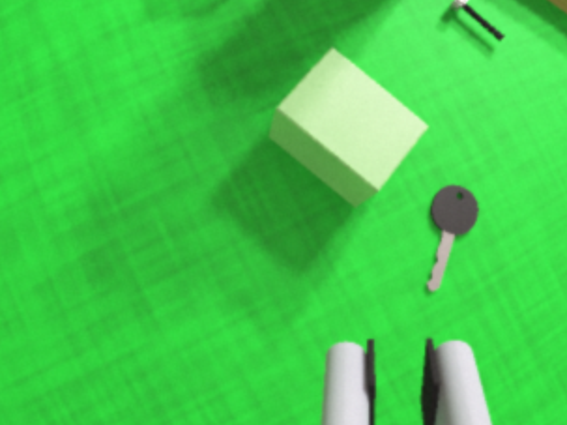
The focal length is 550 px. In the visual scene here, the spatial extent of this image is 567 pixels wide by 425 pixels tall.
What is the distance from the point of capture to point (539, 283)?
0.280 meters

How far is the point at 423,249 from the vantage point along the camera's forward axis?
0.277 metres

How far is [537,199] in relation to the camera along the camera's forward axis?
0.287 m

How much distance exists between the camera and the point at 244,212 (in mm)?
271

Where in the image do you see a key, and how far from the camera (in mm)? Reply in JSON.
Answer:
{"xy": [450, 223], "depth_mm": 277}

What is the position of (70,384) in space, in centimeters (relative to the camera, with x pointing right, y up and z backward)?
(-10.8, -8.5, -25.1)

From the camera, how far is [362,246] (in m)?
0.274

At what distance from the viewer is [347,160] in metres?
0.231

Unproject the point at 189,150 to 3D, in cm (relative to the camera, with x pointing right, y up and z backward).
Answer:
(-4.8, 3.1, -27.3)

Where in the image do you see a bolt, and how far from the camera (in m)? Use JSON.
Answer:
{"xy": [474, 14], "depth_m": 0.289}

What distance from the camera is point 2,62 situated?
27.0 centimetres

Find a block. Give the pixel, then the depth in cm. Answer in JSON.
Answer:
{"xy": [345, 128], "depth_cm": 23.3}

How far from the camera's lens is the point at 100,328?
0.257 metres
